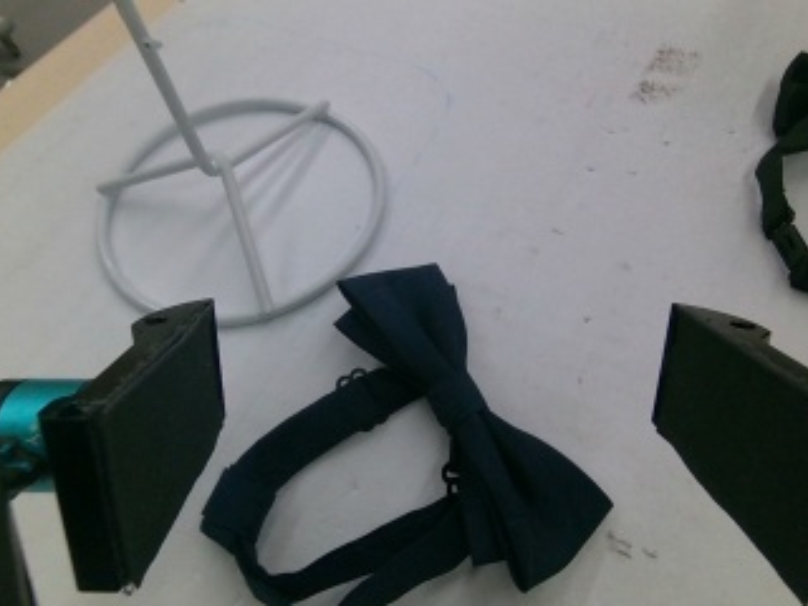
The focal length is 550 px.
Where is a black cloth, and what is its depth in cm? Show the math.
Location: (518, 511)
Edges: (245, 576), (483, 401)
Span in pixels = √((483 - 245)² + (576 - 401)²) = 295 px
Actual span ≈ 9.3 cm
Distance from the camera = focal length · actual span / span in pixels = 550 · 9.3 / 295 = 17.3 cm
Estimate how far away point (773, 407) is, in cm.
7.2
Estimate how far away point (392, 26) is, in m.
0.324
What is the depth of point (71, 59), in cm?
36.2
